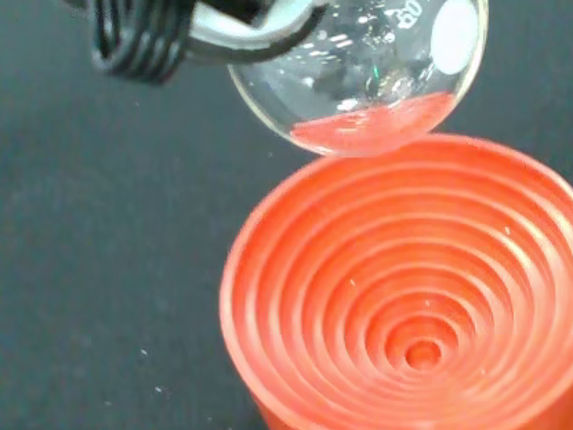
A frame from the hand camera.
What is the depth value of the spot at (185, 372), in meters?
0.268 meters
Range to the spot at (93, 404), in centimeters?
26.7 centimeters
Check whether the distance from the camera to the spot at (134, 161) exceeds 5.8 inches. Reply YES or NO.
YES
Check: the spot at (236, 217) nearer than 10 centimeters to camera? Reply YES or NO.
NO
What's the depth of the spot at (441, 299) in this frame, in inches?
9.4 inches
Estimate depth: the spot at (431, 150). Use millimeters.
231 millimeters
